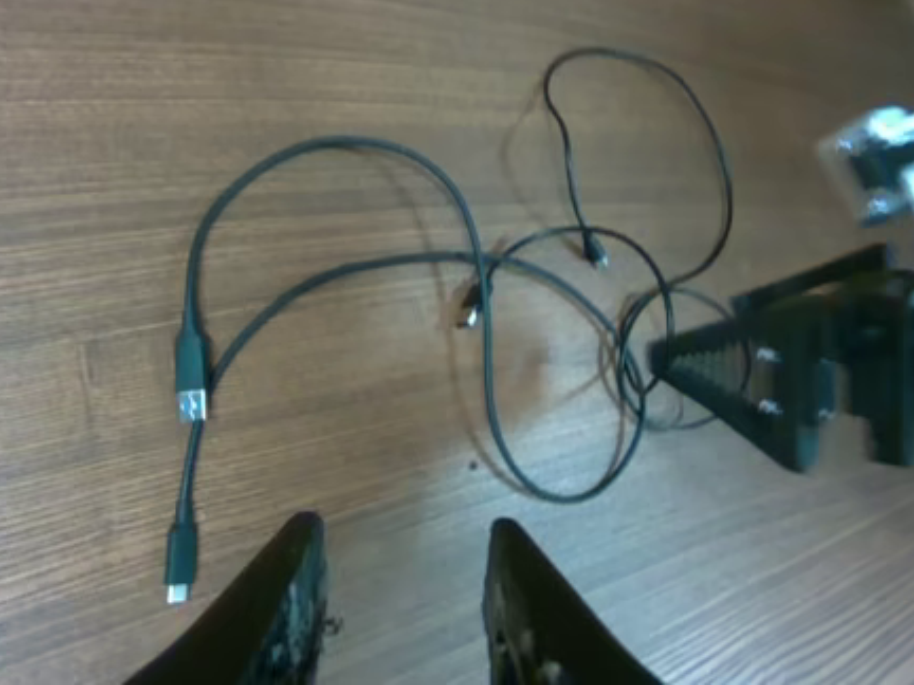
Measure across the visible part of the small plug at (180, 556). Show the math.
Actual size ≈ 3.3 cm
Endpoints: (180, 523), (180, 603)
Size in the image = 603 - 523 = 80 px
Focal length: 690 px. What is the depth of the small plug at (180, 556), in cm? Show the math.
Depth = focal length × actual size / size in the image = 690 × 3.3 / 80 = 28.5 cm
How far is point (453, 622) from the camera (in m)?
0.347
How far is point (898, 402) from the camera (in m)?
0.246
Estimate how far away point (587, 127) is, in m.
0.485
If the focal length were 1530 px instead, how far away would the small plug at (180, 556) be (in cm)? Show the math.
Depth = focal length × actual size / size in the image = 1530 × 3.3 / 80 = 63.1 cm
